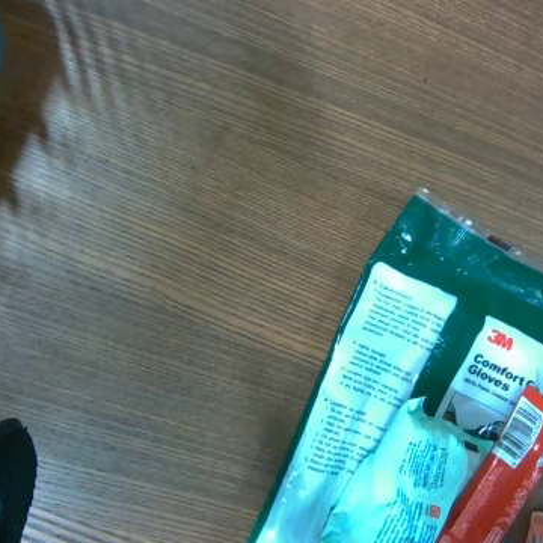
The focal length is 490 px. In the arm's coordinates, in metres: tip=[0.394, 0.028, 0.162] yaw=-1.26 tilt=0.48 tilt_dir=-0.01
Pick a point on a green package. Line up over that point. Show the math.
Green package: pixel (459, 326)
Spot straight below the gripper: (257, 333)
Gap right in the picture ~ 0.110 m
Gap up in the picture ~ 0.006 m
Picture right, in the arm's axes = (cos(yaw), sin(yaw)) = (cos(-1.26), sin(-1.26)) = (0.306, -0.952)
Picture up, in the arm's axes = (-sin(yaw), cos(yaw)) = (0.952, 0.306)
Move = gap right * picture right + gap up * picture up = 0.110 * (0.306, -0.952) + 0.006 * (0.952, 0.306) = (0.039, -0.103) m
Target = tip + move = (0.394, 0.028) + (0.039, -0.103) = (0.433, -0.075) m
Length of the move = sqrt(0.039**2 + (-0.103)**2) = 0.110 m
Lined up to begin with (within 0.02 m)? 0.110 >= 0.02, so no
